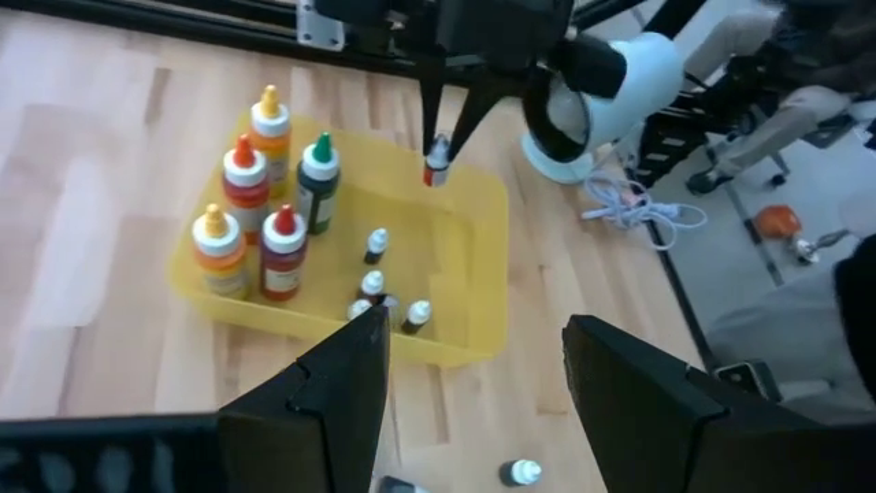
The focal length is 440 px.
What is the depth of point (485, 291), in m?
0.420
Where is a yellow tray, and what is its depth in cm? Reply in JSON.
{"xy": [442, 266], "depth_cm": 45.0}
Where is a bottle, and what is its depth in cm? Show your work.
Position in the image: (320, 163)
Endpoints: (299, 184), (337, 184)
Size in pixels = 337 − 299 = 38 px
Real size ≈ 3.0 cm
Depth = focal length × real size / size in pixels = 440 × 3.0 / 38 = 34.7 cm
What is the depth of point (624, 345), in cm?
8.5
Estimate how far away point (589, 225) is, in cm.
55.0
